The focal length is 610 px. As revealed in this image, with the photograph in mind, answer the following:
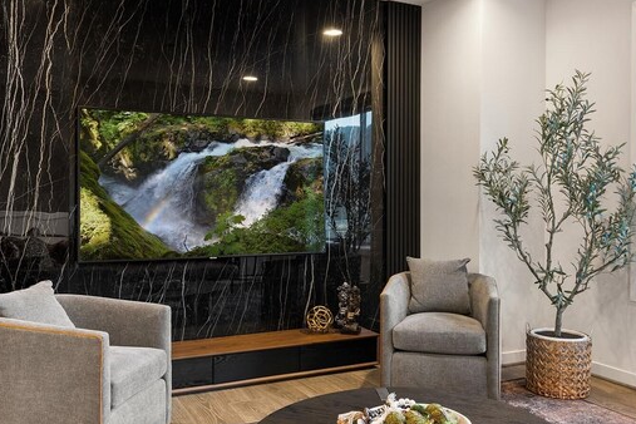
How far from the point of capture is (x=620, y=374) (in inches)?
157

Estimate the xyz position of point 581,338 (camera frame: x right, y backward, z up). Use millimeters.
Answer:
(1635, -3777, -782)

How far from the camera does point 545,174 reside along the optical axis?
4.53 meters

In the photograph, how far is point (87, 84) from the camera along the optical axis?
12.9 ft

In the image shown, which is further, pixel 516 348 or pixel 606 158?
pixel 516 348

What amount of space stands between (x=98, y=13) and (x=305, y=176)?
1759mm

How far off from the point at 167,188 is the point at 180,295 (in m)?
0.74

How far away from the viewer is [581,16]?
14.1ft

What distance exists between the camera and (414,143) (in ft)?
16.1

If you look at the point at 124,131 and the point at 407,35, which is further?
the point at 407,35

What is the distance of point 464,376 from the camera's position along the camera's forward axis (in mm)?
3514

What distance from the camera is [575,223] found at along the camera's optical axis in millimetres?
4319

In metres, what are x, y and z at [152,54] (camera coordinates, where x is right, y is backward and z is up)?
(-1.10, -4.12, 1.05)

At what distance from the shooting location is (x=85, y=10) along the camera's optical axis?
393 centimetres

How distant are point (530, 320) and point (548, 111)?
5.07 ft

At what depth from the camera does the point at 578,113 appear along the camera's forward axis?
420 centimetres

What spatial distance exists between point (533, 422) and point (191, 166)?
272 cm

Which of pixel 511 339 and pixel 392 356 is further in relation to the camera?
pixel 511 339

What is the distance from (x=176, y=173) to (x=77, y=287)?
96 centimetres

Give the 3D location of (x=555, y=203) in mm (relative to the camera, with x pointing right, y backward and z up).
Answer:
(1744, -4494, 60)

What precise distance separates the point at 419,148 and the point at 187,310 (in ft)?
7.20
